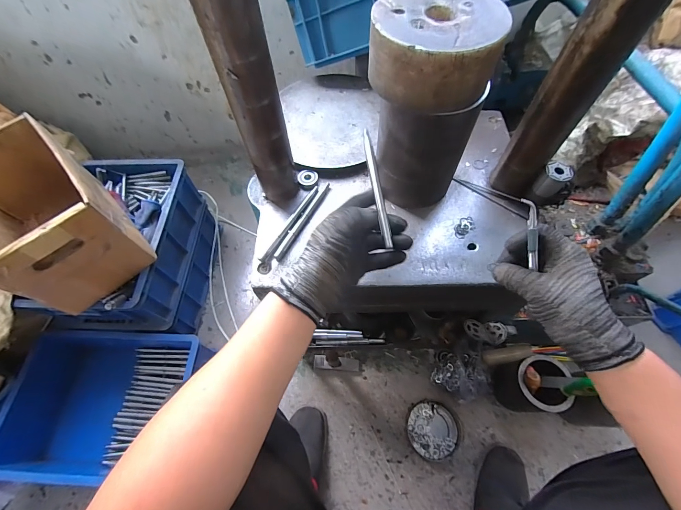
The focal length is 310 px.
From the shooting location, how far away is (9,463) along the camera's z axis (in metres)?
0.691

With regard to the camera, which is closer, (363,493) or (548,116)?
(548,116)

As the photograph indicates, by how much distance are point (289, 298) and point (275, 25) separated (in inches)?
33.12

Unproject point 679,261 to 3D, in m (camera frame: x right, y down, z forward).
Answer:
(1.094, 0.021, 1.009)

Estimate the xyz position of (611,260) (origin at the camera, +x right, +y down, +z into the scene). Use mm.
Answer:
(473, 10, 546)

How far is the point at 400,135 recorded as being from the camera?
0.409 metres

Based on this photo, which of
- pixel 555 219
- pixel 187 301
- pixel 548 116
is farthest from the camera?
pixel 187 301

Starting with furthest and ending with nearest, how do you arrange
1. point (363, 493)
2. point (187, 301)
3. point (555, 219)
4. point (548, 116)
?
point (187, 301)
point (363, 493)
point (555, 219)
point (548, 116)

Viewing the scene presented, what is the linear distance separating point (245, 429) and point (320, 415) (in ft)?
1.705

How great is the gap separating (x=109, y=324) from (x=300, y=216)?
64.3cm

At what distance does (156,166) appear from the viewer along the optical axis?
84.3cm

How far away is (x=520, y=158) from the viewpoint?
0.474 meters

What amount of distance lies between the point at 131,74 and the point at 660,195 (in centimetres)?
128.5

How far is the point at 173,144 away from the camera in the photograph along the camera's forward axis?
1163 mm

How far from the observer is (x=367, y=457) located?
2.406 feet

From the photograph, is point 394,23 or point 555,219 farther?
point 555,219

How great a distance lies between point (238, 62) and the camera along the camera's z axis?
33.7cm

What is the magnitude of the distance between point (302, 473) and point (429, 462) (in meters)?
0.466

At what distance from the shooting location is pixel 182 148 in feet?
3.836

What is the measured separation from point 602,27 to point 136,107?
4.001ft

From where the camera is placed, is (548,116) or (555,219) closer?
(548,116)

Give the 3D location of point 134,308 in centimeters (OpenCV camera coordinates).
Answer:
(-41.9, 10.8, 63.5)

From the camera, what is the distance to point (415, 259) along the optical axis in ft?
1.569
